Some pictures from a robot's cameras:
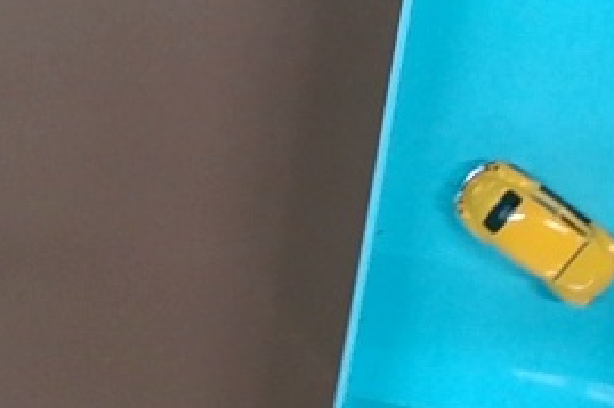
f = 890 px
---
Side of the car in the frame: right.
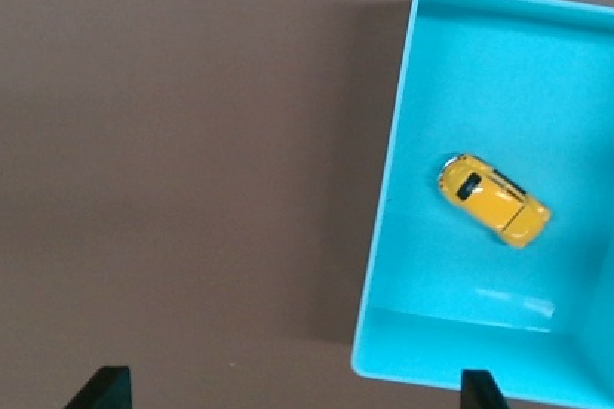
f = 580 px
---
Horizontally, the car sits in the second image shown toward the right.
